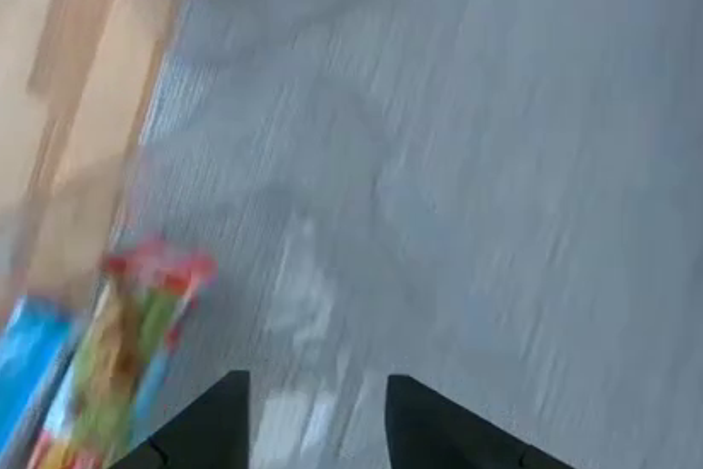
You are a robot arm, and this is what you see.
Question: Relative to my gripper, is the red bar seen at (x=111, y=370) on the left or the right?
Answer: Left.

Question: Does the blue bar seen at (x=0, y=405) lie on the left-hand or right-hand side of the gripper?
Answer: Left.

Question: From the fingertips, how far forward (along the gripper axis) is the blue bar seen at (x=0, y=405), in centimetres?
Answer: 11.1 cm.

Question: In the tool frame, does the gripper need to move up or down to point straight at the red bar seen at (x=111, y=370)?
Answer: Down.

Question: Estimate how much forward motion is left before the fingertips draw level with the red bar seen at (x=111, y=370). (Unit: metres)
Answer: 0.113 m.

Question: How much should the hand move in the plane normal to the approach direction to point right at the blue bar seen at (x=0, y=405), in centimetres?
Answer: Left: 13.0 cm, down: 6.5 cm.

